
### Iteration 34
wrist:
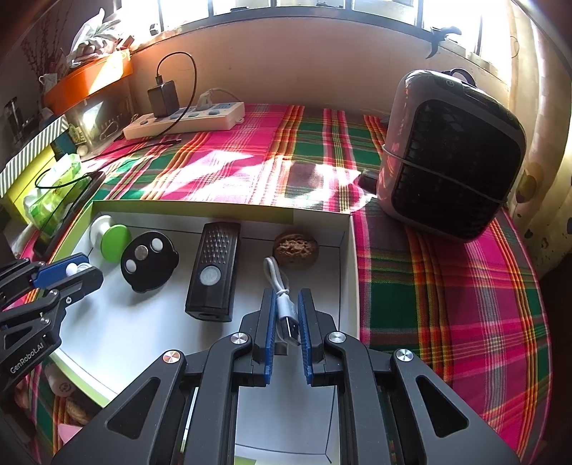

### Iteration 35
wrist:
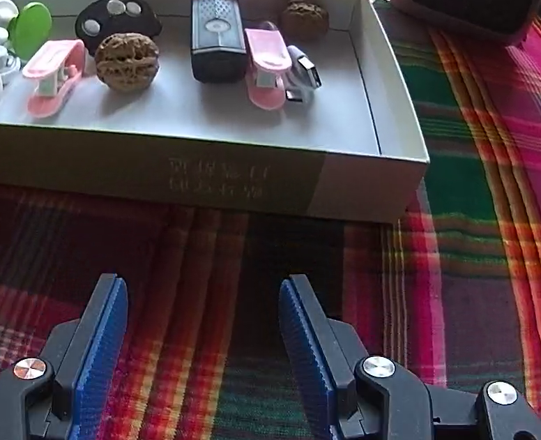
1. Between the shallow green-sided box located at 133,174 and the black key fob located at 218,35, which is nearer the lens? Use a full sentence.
Checking the black key fob located at 218,35 against the shallow green-sided box located at 133,174, the one with less depth is the shallow green-sided box.
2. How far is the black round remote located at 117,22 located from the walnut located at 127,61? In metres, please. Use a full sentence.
The estimated distance from the walnut located at 127,61 to the black round remote located at 117,22 is 0.045 meters.
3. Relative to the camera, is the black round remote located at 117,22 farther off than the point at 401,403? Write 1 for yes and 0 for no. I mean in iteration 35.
1
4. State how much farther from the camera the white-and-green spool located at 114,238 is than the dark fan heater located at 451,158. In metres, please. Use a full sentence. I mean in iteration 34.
Along the optical axis, the white-and-green spool located at 114,238 lies beyond the dark fan heater located at 451,158 by 0.029 meters.
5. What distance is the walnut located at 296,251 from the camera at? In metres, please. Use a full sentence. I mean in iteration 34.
The camera is separated from the walnut located at 296,251 by 0.134 meters.
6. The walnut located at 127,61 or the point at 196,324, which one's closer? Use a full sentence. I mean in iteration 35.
Measured from the camera, the closer of the point at 196,324 and the walnut located at 127,61 is the point at 196,324.
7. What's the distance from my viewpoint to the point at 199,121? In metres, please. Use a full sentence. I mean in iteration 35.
Along the camera's viewing axis, the point at 199,121 is 0.188 meters out.
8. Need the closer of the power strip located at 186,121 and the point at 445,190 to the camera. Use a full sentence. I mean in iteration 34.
Between the power strip located at 186,121 and the point at 445,190, the one closer to the camera is the point at 445,190.
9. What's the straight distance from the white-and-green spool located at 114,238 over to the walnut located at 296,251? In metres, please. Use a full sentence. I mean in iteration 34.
The vector from the white-and-green spool located at 114,238 to the walnut located at 296,251 has a length of 0.146 meters.
